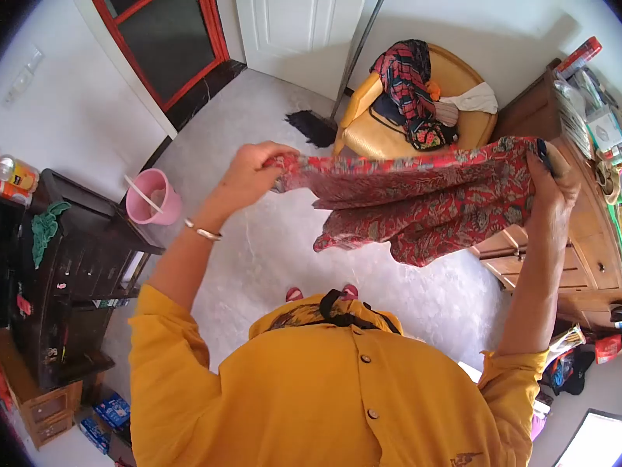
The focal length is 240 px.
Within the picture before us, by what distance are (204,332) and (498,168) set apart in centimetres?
135.3

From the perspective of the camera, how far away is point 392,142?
3.278 feet

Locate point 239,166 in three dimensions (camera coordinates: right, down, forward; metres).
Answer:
(-0.092, -0.085, 0.290)

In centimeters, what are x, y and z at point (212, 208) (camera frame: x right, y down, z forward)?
(-12.5, -3.2, 28.6)

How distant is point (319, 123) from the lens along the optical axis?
140.2 cm

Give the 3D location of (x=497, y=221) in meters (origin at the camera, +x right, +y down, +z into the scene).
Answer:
(0.222, -0.015, 0.223)

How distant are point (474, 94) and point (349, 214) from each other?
0.89 meters

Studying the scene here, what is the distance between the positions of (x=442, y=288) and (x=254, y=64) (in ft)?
6.42

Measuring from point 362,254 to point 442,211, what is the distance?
3.401ft

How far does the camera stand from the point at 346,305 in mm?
424

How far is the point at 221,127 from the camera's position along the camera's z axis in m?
1.33

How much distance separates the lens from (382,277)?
1289mm

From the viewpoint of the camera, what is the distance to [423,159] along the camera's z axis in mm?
221

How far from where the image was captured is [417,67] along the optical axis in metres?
0.80

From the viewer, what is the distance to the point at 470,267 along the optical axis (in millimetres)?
1280

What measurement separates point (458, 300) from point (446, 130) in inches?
40.38

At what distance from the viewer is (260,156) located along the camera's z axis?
295 mm
